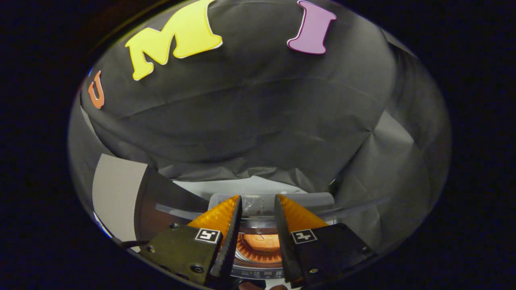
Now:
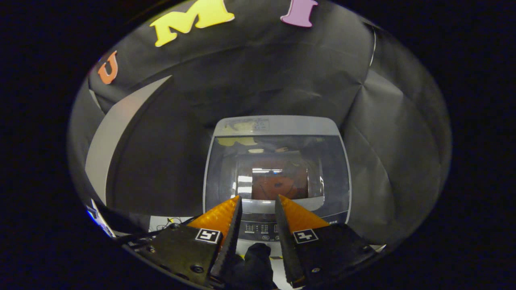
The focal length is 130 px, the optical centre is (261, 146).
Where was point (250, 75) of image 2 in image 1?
[246, 121]
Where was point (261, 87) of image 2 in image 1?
[258, 132]
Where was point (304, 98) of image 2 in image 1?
[301, 141]
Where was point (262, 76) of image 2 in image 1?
[258, 122]
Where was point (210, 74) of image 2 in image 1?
[205, 117]
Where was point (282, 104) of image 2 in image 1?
[279, 147]
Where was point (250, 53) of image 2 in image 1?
[246, 97]
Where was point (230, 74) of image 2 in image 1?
[225, 119]
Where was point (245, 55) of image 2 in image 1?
[241, 100]
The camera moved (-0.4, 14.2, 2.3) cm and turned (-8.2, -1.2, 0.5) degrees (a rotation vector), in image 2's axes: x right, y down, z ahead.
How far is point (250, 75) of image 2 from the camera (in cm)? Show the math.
Same point in image 1: (246, 121)
Lens distortion: too large to triangulate
Depth by eye ≈ 43.0 cm
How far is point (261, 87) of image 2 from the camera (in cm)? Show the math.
Same point in image 1: (258, 132)
Lens distortion: too large to triangulate
Depth by eye ≈ 48.7 cm
